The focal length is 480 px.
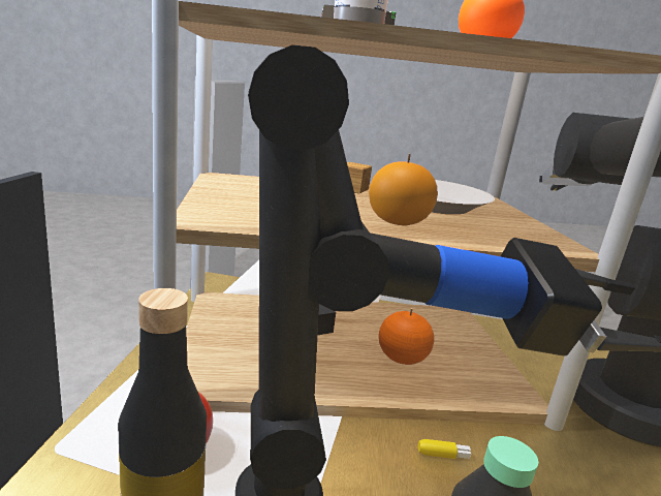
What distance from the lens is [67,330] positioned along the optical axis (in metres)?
1.753

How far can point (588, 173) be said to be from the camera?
822 mm

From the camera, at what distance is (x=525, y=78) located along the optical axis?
2.381ft

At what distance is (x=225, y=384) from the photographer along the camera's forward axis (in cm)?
56.7

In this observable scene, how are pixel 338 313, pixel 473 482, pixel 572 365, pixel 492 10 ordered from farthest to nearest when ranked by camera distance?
pixel 338 313, pixel 572 365, pixel 492 10, pixel 473 482

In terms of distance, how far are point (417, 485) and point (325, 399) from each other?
0.136 meters

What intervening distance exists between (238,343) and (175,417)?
0.352 metres

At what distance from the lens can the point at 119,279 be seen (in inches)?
86.93

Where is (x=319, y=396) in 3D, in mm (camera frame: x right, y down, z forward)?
(-14, 177, 572)

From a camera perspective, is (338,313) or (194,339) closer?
(194,339)

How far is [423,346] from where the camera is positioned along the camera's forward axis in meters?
0.632

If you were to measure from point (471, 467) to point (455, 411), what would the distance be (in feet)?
0.241

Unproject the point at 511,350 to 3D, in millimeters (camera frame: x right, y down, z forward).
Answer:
(281, 161, 770)

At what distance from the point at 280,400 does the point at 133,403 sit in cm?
10.6

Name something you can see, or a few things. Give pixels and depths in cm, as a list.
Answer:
- plug (443, 448): 52.2 cm
- bottle (162, 407): 30.1 cm

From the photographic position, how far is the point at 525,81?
28.64 inches

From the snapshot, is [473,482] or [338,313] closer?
[473,482]

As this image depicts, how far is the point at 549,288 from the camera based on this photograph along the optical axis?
347 mm
